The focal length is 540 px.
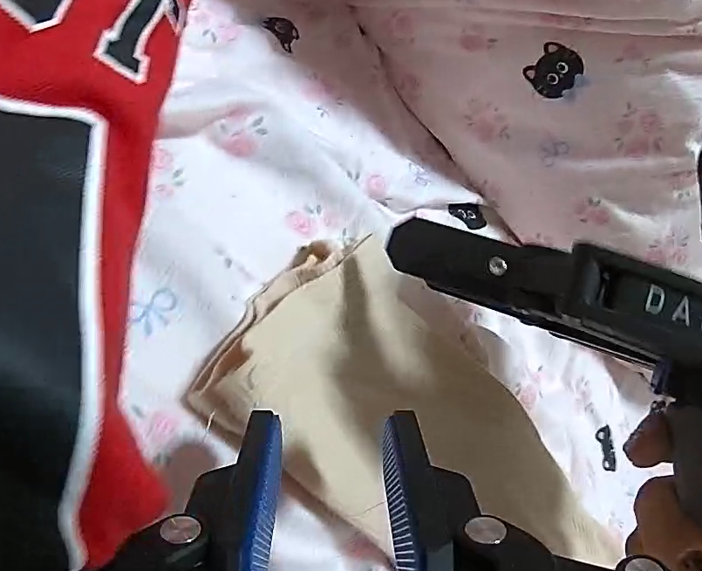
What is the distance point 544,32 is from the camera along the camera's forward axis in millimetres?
247

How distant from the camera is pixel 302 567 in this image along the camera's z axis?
5.46 inches

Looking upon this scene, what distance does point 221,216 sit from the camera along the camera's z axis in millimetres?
194

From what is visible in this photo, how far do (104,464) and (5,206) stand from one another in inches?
1.60

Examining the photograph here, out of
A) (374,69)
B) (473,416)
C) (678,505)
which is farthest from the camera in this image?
(374,69)

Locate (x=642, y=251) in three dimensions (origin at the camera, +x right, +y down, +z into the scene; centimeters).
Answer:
(17.8, -2.1, 29.2)

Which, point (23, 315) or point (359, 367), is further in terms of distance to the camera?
point (359, 367)

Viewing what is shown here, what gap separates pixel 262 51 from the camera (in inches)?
10.07

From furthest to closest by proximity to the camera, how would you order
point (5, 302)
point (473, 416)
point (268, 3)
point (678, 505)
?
point (268, 3) → point (473, 416) → point (678, 505) → point (5, 302)

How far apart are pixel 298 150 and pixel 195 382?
0.112 m

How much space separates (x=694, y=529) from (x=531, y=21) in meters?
0.243

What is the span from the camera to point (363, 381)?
187mm

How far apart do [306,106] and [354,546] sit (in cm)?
20.5

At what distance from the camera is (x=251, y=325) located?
167 mm

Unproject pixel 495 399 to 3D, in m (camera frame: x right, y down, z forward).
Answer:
(0.063, 0.049, 0.223)

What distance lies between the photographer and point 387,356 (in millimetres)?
198

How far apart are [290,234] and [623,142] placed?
0.634ft

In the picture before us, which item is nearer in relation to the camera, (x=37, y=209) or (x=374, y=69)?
(x=37, y=209)

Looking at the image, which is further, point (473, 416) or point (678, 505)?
point (473, 416)

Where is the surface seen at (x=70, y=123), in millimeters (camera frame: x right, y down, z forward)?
(-49, -29, 81)

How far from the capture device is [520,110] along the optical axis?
282 millimetres

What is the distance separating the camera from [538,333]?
0.322 meters

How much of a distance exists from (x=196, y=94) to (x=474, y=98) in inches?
6.65
